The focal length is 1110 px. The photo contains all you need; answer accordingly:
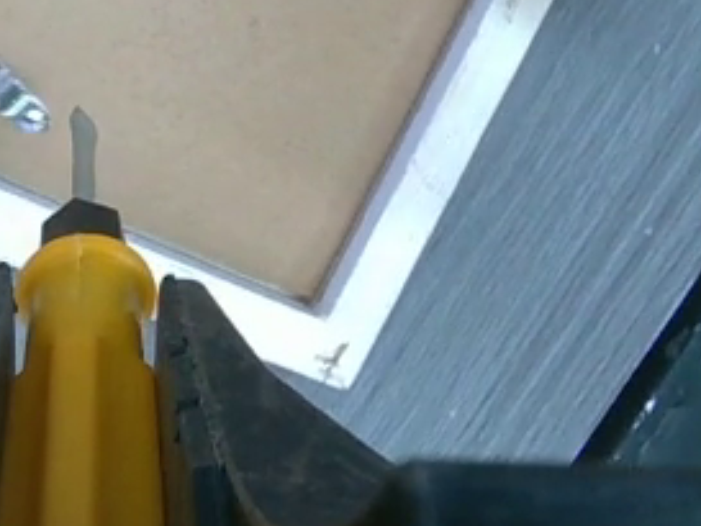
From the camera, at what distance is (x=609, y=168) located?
1.080ft

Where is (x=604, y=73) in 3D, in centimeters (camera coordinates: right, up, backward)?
(6.6, 5.2, -31.8)

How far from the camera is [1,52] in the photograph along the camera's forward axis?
0.23m

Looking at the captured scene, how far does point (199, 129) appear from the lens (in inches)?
10.29

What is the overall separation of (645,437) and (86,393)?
29.6cm

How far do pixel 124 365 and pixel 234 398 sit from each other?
19mm

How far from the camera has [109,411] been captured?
0.09 metres

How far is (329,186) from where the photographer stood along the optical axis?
0.936ft

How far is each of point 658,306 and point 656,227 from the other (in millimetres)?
25

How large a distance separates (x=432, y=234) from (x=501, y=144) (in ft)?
0.10

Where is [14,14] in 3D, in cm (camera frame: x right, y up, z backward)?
(-7.3, 5.4, -23.2)

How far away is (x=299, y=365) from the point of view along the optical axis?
0.944 feet

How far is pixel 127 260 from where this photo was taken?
0.13 metres

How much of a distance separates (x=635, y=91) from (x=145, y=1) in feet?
0.48

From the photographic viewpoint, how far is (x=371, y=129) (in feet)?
0.94

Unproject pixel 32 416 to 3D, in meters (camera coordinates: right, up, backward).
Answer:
(-0.026, -0.013, -0.090)

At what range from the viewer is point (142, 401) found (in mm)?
95
